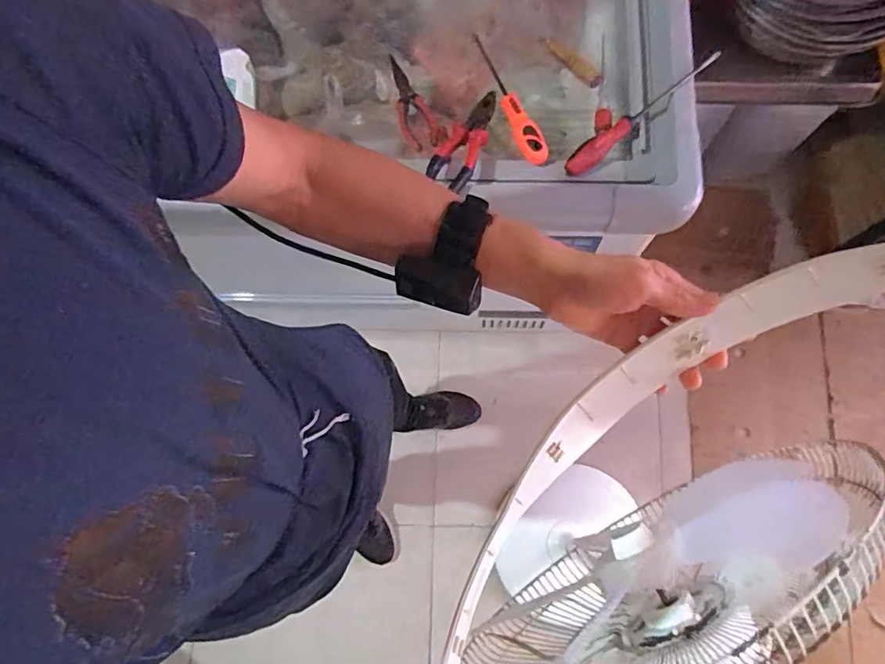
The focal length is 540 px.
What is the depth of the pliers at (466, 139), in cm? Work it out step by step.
Edge pixels: (488, 91), (436, 178)
Actual span across the line of sight ≈ 13.3 cm
Apparent span = √((488 − 436)² + (178 − 91)²) = 101 px
Depth = focal length × actual span / apparent span = 540 × 13.3 / 101 = 71.1 cm
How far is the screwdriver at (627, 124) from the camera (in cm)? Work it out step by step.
Edge pixels: (572, 176), (714, 51)
Actual span across the line of sight ≈ 25.3 cm
Apparent span = √((714 − 572)² + (176 − 51)²) = 189 px
Depth = focal length × actual span / apparent span = 540 × 25.3 / 189 = 72.3 cm
